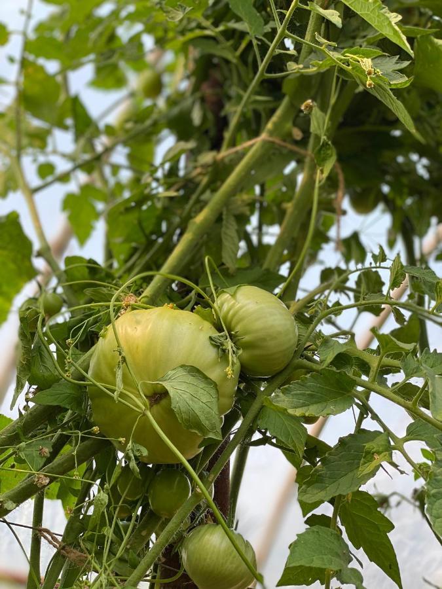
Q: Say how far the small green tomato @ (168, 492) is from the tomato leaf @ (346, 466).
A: 4.7 inches.
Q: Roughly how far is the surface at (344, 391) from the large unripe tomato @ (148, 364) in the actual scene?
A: 4.9 inches.
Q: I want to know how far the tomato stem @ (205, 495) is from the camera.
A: 22.9 inches.
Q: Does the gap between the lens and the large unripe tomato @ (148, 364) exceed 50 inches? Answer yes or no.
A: No.
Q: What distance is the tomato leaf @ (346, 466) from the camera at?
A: 23.6 inches.
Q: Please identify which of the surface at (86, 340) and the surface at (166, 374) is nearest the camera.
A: The surface at (166, 374).
